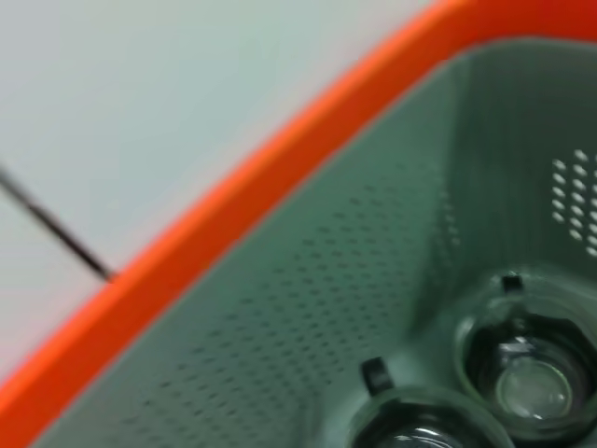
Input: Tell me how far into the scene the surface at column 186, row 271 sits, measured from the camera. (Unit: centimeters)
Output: 22.6 centimeters.
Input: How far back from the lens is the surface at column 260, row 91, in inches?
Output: About 9.0 inches.
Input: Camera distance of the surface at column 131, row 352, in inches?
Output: Close to 9.0 inches.
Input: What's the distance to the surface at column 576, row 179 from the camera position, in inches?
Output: Maybe 11.3 inches.
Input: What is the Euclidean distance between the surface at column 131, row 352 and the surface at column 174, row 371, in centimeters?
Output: Around 2.6 centimeters.
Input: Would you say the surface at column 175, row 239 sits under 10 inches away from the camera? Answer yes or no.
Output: Yes
